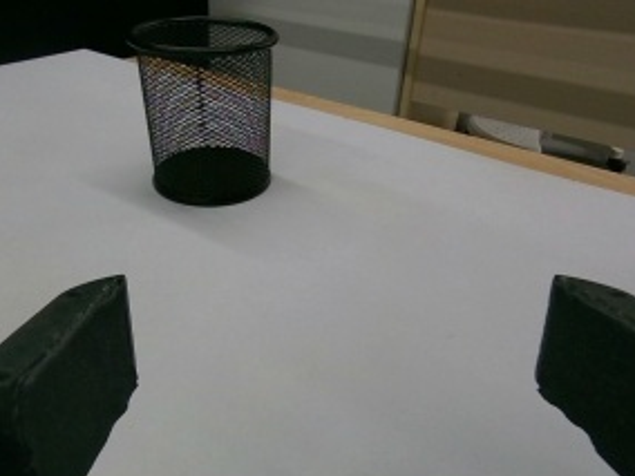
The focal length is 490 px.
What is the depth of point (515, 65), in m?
1.28
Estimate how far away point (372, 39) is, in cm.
142.0
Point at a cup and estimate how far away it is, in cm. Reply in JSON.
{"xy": [204, 106], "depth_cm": 27.9}
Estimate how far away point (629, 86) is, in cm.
116.2
